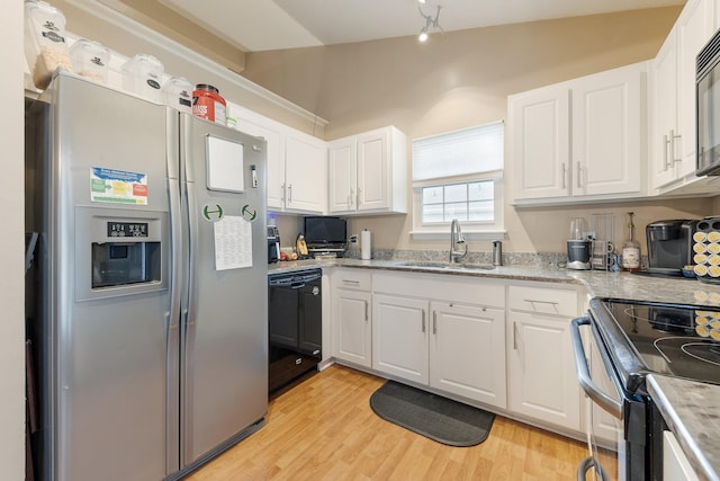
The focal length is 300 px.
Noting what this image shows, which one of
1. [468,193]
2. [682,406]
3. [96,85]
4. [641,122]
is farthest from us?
[468,193]

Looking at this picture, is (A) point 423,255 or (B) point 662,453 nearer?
(B) point 662,453

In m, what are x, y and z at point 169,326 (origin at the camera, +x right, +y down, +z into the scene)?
(-0.91, 0.41, 1.41)

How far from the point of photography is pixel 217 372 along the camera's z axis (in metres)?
1.61

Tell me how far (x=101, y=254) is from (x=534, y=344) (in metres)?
2.31

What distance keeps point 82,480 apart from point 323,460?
1.03m

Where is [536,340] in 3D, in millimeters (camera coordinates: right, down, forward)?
(1066, 606, 1797)

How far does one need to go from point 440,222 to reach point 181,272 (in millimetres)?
2178

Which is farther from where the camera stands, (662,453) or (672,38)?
(672,38)

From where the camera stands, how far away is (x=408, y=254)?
9.75ft

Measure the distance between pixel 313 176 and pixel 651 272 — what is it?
2.69 m

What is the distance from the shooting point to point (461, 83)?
2672 millimetres

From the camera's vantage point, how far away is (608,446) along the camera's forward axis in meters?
0.78

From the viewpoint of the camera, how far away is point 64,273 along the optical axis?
1.12 m

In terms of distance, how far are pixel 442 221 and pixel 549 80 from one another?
1.37 meters

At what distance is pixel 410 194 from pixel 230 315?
2.02 meters

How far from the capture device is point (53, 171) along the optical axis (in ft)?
3.67

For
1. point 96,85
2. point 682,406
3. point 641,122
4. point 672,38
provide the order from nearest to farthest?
point 682,406 < point 96,85 < point 672,38 < point 641,122

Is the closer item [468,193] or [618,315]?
[618,315]

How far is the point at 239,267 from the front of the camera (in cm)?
170

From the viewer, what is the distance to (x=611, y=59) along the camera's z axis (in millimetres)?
2094

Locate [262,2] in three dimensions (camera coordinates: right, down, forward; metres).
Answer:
(-0.89, -2.17, 2.71)

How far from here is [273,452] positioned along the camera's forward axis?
65.8 inches
